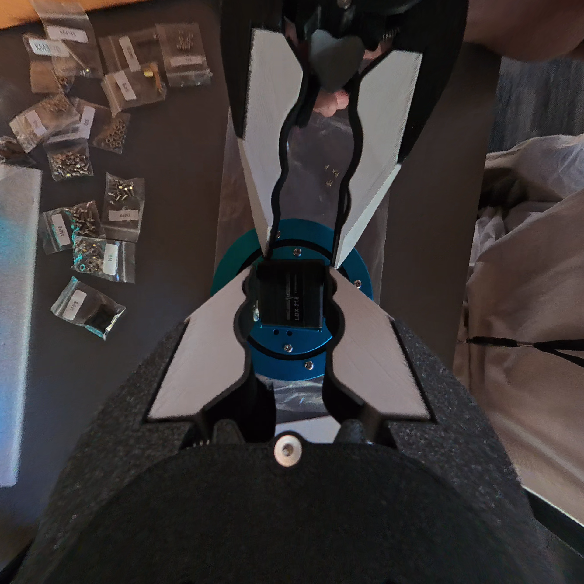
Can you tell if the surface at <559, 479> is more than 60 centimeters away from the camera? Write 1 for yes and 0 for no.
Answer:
0
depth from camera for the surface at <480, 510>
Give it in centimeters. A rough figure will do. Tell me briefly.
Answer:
Seen from the camera, the surface at <480, 510> lies at a depth of 5 centimeters.
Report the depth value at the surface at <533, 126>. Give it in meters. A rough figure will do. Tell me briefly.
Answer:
From the lens, the surface at <533, 126> is about 1.05 meters away.
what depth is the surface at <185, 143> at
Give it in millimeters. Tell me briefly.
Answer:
In camera coordinates, the surface at <185, 143> has a depth of 247 millimeters.
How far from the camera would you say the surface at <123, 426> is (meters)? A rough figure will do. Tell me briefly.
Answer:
Looking through the camera, the surface at <123, 426> is about 0.06 meters away.
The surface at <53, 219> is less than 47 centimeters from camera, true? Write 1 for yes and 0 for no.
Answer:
1
